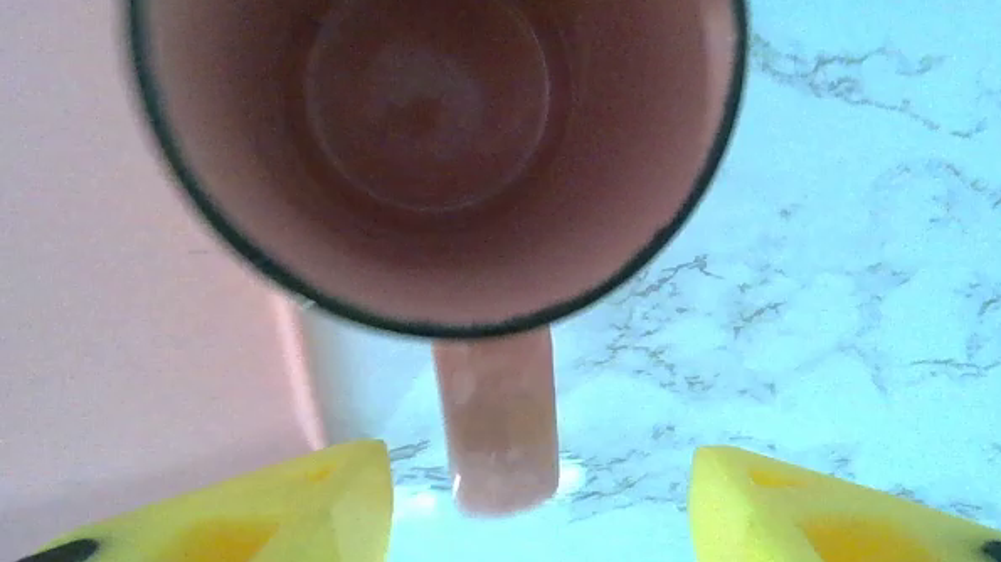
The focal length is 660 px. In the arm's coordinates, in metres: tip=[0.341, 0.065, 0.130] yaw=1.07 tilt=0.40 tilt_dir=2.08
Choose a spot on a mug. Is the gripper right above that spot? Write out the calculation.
Mug: at (438, 64)
Where the gripper would land: (459, 298)
Gap right in the picture: about -0.006 m
Gap up in the picture: about 0.072 m
Picture right, in the arm's axes = (cos(yaw), sin(yaw)) = (cos(1.07), sin(1.07)) = (0.480, 0.877)
Picture up, in the arm's axes = (-sin(yaw), cos(yaw)) = (-0.877, 0.480)
Move = gap right * picture right + gap up * picture up = -0.006 * (0.480, 0.877) + 0.072 * (-0.877, 0.480) = (-0.066, 0.029) m
New position = tip + move = (0.341, 0.065) + (-0.066, 0.029) = (0.275, 0.094) m
Distance to move = sqrt((-0.066)^2 + 0.029^2) = 0.072 m
Lined up (within 0.02 m)? 0.072 >= 0.02, so no
